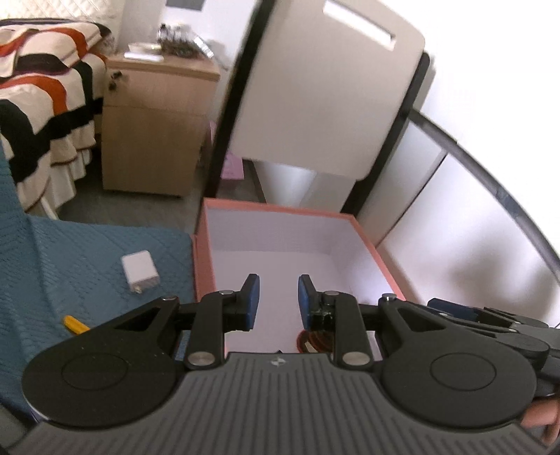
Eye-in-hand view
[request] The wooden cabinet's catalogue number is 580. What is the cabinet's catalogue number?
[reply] The wooden cabinet's catalogue number is 580.
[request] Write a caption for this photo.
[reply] A black gripper hovers over an open box beside a blue cloth.
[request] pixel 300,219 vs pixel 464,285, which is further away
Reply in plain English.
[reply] I'd go with pixel 300,219.
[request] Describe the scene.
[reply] A black gripper reaches over a pale open box with reddish edges, which has a dark object inside. A blue cloth with a small white block and a small yellow item lies to the left. Behind are a wooden cabinet and striped fabric.
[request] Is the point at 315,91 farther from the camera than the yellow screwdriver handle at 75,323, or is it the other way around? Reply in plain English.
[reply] The farther one is the point at 315,91.
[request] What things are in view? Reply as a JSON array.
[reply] ["black gripper", "open box with reddish edges", "dark object in the box", "blue cloth", "small white block", "small yellow item", "wooden cabinet", "striped fabric"]
